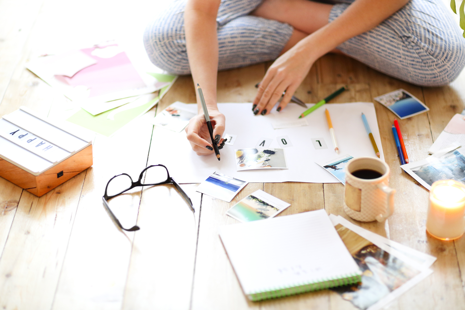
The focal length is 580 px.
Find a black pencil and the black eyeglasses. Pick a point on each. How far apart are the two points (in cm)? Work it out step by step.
Black pencil: pixel (208, 120), depth ≈ 101.5 cm
Black eyeglasses: pixel (128, 184), depth ≈ 101.9 cm
Offset across the image ≈ 17.8 cm
Depth offset = 101.9 − 101.5 = 0.4 cm
Straight-line distance = √(offset across the image² + depth offset²) = √(17.8² + 0.4²) = 17.8 cm
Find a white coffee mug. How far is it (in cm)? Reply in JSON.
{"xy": [368, 191], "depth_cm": 86.7}
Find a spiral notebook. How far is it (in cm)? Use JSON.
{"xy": [287, 255], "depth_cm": 86.3}
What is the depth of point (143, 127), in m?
1.157
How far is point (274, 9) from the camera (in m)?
1.332
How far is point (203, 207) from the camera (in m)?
0.969
